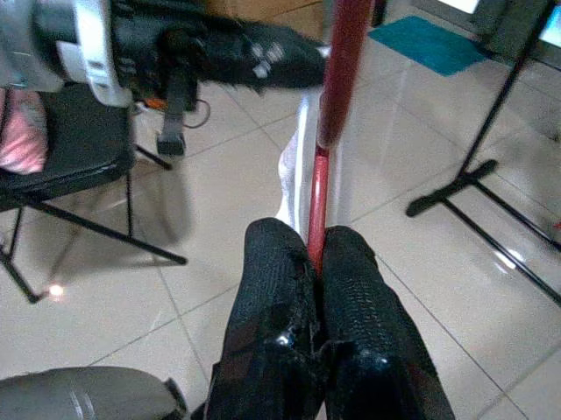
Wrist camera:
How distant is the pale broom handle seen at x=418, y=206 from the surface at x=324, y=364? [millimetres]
Pale broom handle not found

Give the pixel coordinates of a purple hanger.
Not in this picture

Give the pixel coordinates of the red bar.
x=338, y=80

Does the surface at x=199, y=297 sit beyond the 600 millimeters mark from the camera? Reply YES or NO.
YES

